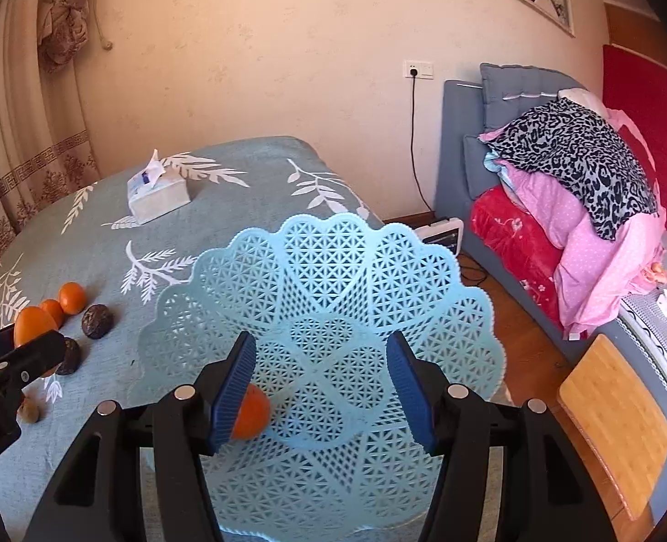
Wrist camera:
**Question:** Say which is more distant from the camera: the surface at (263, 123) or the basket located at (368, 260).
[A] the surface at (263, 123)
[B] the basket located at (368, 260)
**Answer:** A

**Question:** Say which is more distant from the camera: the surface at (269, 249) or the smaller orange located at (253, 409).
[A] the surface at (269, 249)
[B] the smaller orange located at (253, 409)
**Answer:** A

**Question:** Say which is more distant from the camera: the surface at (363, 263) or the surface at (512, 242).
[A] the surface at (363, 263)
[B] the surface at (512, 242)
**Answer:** B

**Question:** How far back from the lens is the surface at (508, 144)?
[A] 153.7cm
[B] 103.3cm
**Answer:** B

